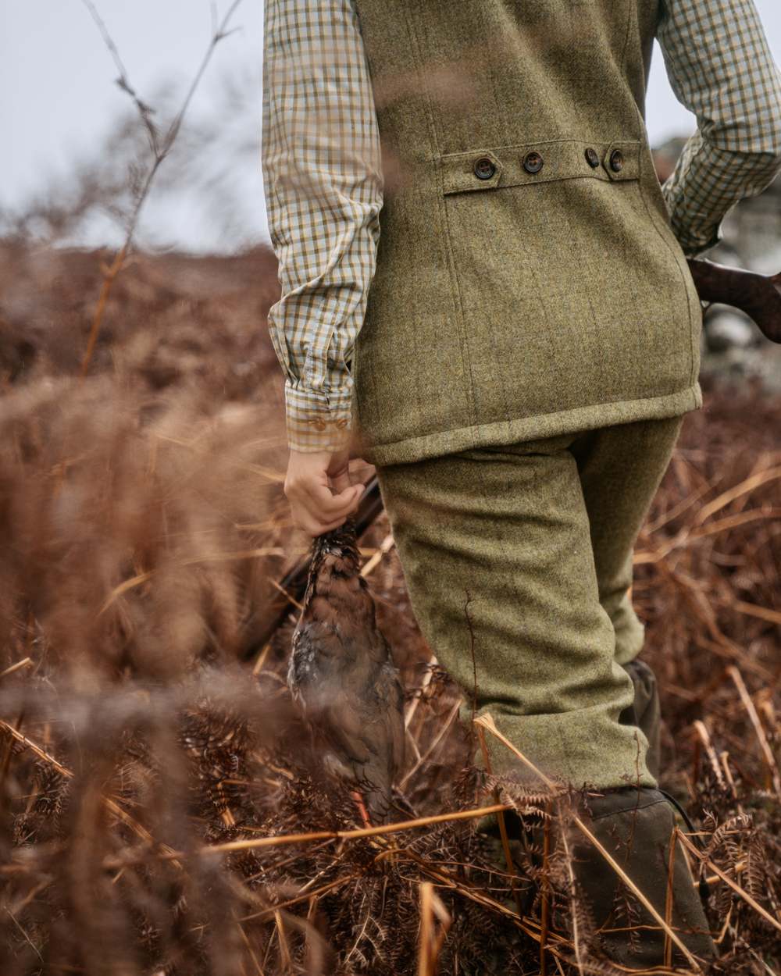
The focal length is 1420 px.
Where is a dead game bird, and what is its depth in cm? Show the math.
Pixel: (348, 676)
Endpoints: (325, 533), (375, 823)
Apparent size = √((375 - 325)² + (823 - 533)²) = 294 px
Real size ≈ 37.7 cm
Depth = focal length × real size / apparent size = 1420 × 37.7 / 294 = 182.1 cm
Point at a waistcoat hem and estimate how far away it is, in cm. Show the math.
Pixel: (533, 428)
Endpoints: (363, 457), (700, 398)
Apparent size = √((700 - 363)² + (457 - 398)²) = 342 px
Real size ≈ 42.4 cm
Depth = focal length × real size / apparent size = 1420 × 42.4 / 342 = 176.0 cm
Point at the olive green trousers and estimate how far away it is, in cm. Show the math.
Pixel: (536, 589)
Endpoints: (512, 445), (568, 781)
Apparent size = √((568 - 512)² + (781 - 445)²) = 341 px
Real size ≈ 43.6 cm
Depth = focal length × real size / apparent size = 1420 × 43.6 / 341 = 181.6 cm
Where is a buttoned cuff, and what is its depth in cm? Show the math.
Pixel: (317, 418)
Endpoints: (285, 401), (351, 436)
Apparent size = √((351 - 285)² + (436 - 401)²) = 75 px
Real size ≈ 9.0 cm
Depth = focal length × real size / apparent size = 1420 × 9.0 / 75 = 170.4 cm
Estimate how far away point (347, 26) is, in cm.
171.9
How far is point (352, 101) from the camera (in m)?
1.72
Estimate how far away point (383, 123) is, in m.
1.77
